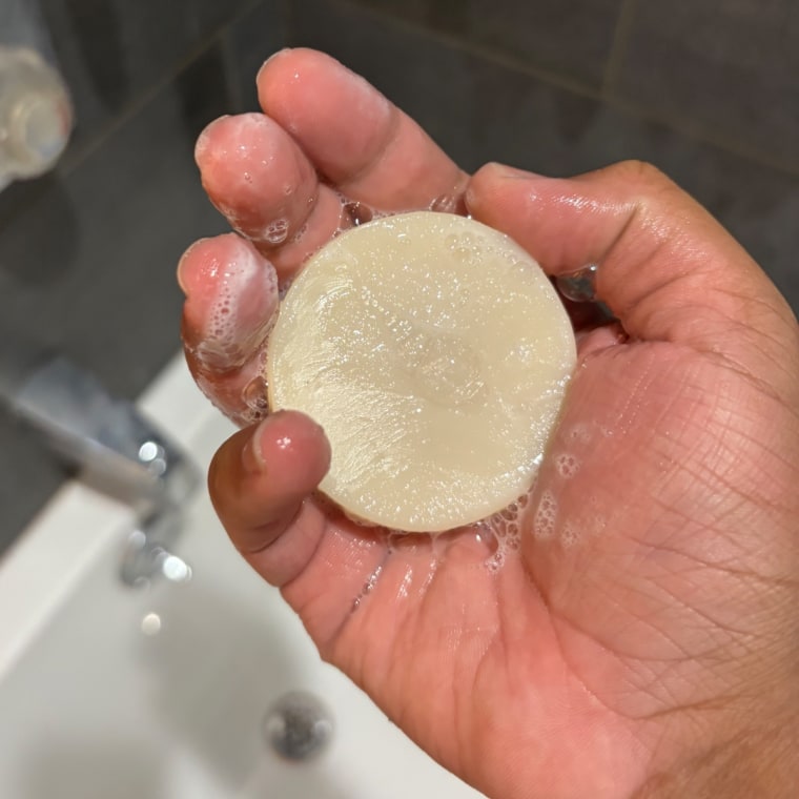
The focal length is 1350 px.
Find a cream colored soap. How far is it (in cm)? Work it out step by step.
Position in the image: (425, 369)
Edges: (393, 218), (456, 527)
Size in pixels = sqrt((456 - 393)^2 + (527 - 218)^2) = 315 px
Physical size: about 5.8 cm
Distance from the camera = focal length * physical size / size in pixels = 1350 * 5.8 / 315 = 24.9 cm
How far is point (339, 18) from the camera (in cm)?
33.1
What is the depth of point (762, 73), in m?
0.28
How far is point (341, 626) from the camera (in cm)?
25.1
